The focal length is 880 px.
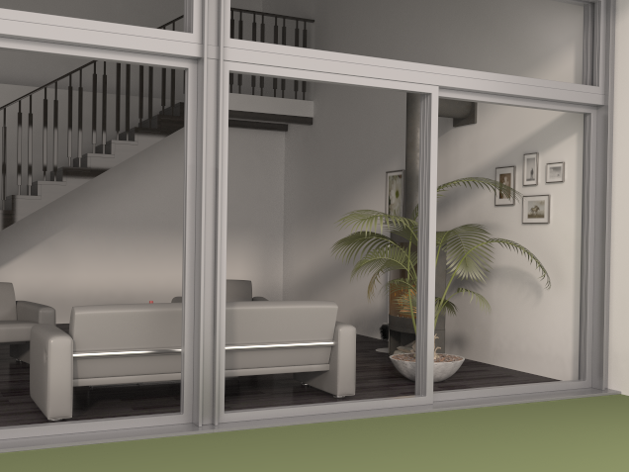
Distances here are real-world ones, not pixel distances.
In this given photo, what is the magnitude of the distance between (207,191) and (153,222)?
6.88 meters

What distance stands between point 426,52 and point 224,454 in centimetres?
575

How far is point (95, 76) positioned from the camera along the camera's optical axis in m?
10.8

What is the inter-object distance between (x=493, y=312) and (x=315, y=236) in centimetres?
410

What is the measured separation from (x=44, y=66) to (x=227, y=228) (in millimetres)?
3326

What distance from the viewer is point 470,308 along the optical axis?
8415 millimetres

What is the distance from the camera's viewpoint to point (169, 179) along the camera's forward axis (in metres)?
12.1

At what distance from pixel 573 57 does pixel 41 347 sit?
183 inches

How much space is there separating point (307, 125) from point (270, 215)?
4.99ft

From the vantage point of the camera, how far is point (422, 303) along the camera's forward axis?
6052 millimetres

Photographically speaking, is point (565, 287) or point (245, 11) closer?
point (565, 287)

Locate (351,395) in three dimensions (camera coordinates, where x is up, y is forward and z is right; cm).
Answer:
(-115, 629, 27)

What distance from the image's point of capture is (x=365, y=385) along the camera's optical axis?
689cm

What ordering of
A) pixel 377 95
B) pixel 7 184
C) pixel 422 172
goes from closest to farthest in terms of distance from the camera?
pixel 422 172
pixel 377 95
pixel 7 184

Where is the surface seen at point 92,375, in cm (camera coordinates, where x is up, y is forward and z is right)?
(-88, 567, -140)

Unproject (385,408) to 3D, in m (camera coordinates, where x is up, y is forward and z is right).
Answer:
(-1.16, 5.85, 0.47)

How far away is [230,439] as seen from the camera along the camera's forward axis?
5.03m

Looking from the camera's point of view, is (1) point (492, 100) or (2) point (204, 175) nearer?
(2) point (204, 175)

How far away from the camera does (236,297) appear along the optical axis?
29.3ft

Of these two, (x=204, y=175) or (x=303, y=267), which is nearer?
(x=204, y=175)

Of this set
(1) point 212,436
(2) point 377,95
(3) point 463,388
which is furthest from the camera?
(2) point 377,95

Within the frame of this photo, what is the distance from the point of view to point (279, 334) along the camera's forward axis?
20.1 ft

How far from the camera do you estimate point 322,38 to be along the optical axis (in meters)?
11.7
